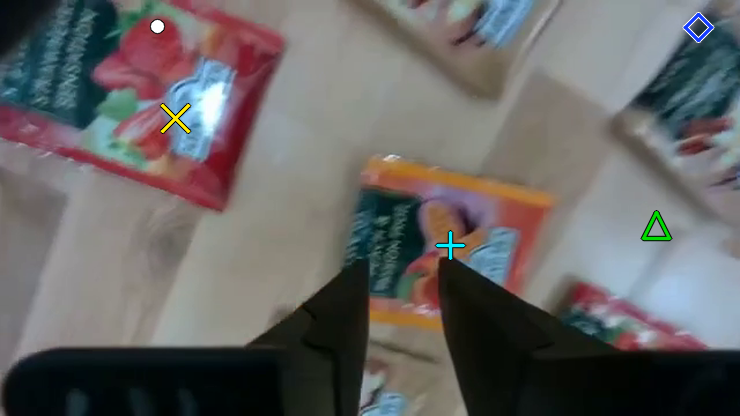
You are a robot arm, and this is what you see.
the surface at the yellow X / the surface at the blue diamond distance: 7.6 in
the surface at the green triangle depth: 6.3 in
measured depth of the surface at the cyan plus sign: 5.9 in
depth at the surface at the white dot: 4.7 in
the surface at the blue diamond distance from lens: 5.5 in
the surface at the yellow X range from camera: 4.9 in
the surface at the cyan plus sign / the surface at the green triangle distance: 3.6 in
